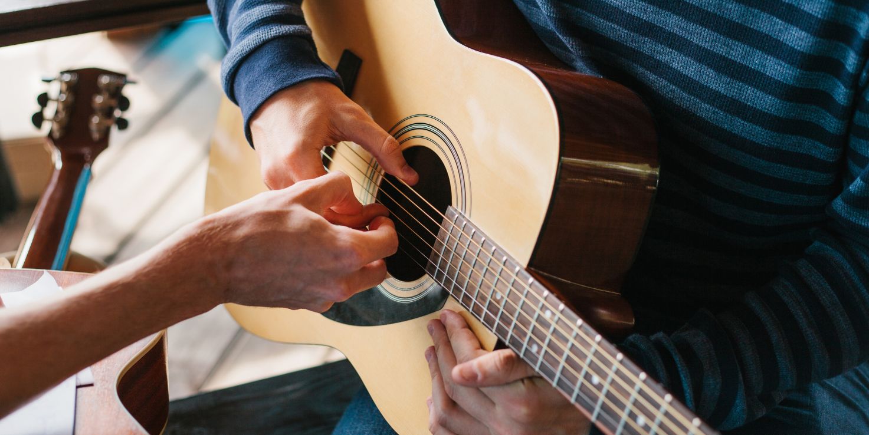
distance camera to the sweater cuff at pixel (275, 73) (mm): 778
